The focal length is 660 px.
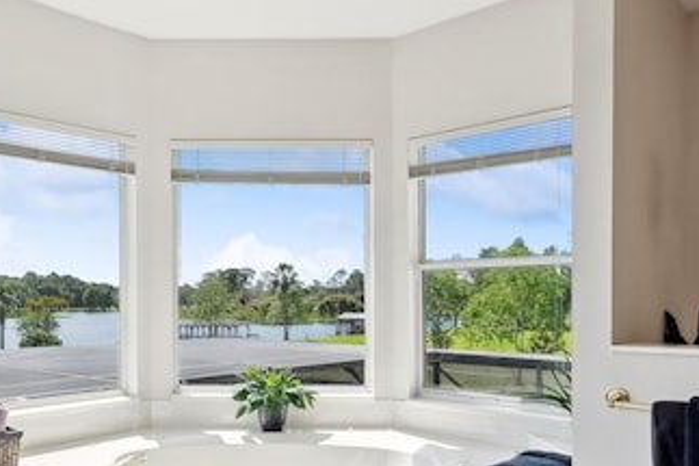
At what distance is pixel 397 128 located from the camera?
372cm

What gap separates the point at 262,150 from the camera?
3.68 m

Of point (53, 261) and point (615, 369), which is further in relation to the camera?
point (53, 261)

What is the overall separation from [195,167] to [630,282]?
2.25 m

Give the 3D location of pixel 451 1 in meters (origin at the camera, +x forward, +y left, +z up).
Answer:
(3.35, -0.44, 1.06)

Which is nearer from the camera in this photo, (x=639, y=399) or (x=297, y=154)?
(x=639, y=399)

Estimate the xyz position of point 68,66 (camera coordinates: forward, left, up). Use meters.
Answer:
(3.25, 1.42, 0.84)

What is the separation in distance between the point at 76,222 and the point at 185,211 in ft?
1.97

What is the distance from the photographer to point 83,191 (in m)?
3.34

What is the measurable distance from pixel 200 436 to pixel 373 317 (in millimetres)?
1133

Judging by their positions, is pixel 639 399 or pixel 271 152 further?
pixel 271 152

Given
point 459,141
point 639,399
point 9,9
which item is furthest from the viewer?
point 459,141

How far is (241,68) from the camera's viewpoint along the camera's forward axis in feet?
12.0

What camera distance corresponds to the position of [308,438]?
3255mm

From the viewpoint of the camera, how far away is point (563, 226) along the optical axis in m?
3.28

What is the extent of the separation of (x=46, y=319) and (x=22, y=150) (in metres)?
0.85

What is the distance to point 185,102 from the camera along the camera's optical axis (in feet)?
11.8

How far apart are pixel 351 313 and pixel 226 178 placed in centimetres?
102

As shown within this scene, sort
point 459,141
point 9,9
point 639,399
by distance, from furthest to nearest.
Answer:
point 459,141 > point 9,9 > point 639,399

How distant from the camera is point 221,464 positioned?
3.11 meters

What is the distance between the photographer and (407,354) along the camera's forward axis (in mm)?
3619

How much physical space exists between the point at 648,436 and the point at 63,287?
8.63ft

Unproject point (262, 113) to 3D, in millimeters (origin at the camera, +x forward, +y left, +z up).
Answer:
(3647, 484, 637)
